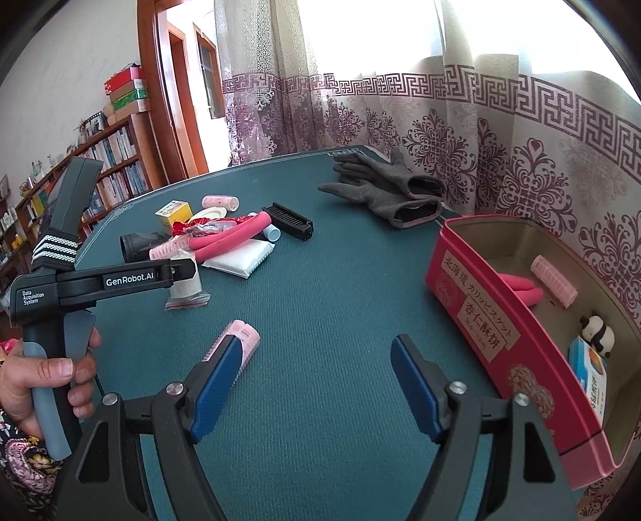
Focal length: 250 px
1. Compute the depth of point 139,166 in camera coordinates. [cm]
109.1
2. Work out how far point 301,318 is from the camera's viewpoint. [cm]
21.2
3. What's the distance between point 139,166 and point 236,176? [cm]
112.1
